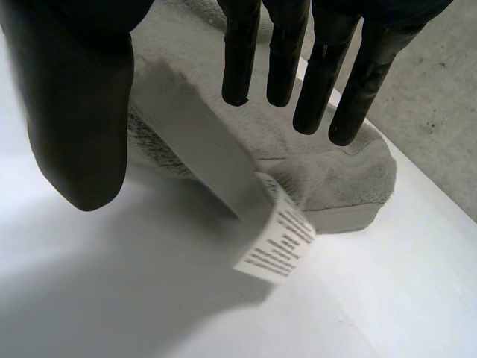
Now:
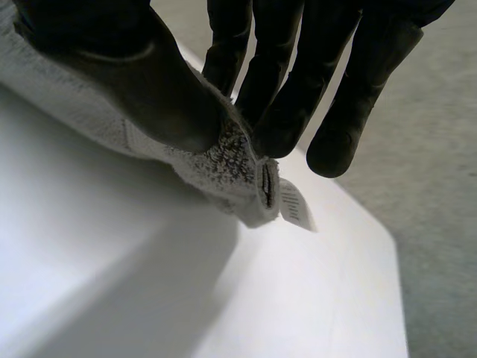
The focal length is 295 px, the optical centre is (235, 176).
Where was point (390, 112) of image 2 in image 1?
out of view
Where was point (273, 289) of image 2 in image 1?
out of view
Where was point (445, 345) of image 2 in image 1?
out of view
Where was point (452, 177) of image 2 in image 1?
out of view
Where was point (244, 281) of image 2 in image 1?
out of view
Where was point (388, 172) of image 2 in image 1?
out of view
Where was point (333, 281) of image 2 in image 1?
out of view
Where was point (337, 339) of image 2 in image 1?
out of view
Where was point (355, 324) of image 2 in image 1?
out of view
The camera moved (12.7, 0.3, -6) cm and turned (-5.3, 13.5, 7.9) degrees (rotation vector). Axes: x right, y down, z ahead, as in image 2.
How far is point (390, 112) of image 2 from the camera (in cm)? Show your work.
In image 1: out of view, so can't triangulate
Depth ≈ 63.1 cm
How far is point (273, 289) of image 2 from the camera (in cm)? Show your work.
In image 1: out of view, so can't triangulate
Depth ≈ 32.3 cm
